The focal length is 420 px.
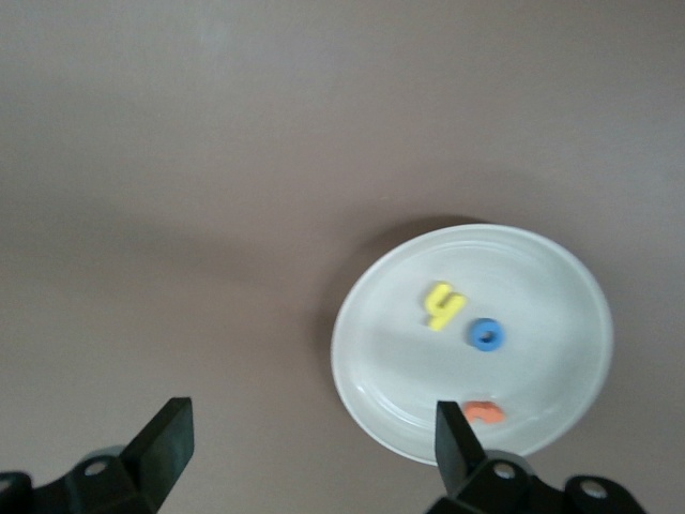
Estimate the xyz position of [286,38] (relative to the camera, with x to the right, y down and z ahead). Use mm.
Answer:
(-38, -144, 268)

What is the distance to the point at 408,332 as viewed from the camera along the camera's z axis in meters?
0.319

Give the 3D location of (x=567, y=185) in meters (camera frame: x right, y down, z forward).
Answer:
(0.155, -0.051, 0.286)

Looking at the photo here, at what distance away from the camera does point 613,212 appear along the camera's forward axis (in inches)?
11.42

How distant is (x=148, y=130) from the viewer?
29.0 cm

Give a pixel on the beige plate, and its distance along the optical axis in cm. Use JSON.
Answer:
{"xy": [557, 278], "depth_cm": 29.3}

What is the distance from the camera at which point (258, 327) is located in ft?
1.086

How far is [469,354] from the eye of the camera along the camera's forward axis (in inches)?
12.72

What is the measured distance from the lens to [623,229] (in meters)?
0.293

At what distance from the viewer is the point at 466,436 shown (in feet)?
0.398

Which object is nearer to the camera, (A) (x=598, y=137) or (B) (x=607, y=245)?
(A) (x=598, y=137)

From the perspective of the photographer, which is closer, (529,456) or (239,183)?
(239,183)

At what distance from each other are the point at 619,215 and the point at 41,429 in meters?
0.513

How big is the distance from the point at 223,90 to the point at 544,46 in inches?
8.33

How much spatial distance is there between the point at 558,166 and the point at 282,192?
193 millimetres

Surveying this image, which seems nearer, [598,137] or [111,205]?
[598,137]

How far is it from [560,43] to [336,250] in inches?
7.86

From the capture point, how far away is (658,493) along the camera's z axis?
35.6 cm
